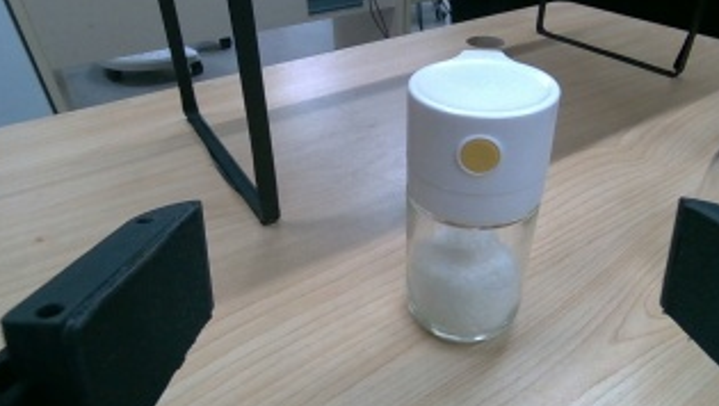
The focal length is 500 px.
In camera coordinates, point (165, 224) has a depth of 85 mm.
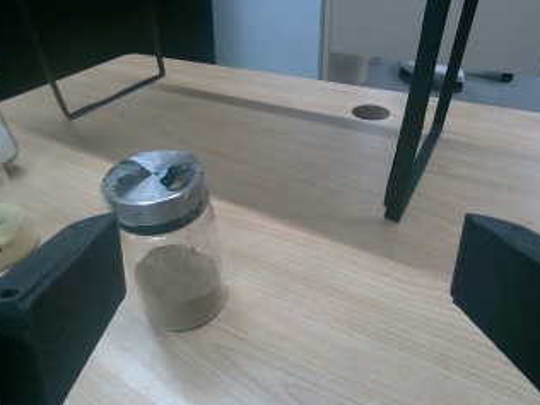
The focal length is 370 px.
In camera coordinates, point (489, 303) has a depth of 85 mm.
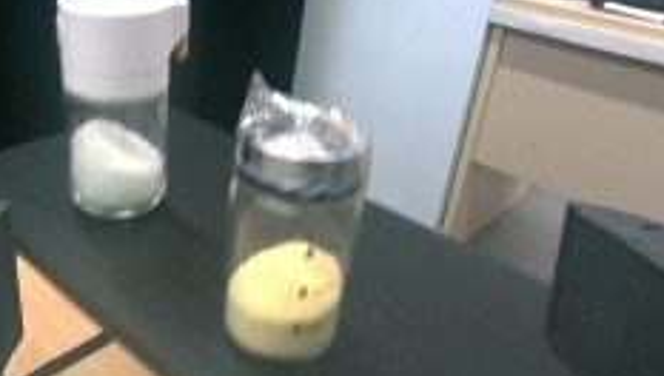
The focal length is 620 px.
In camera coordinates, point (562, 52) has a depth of 1586 mm.
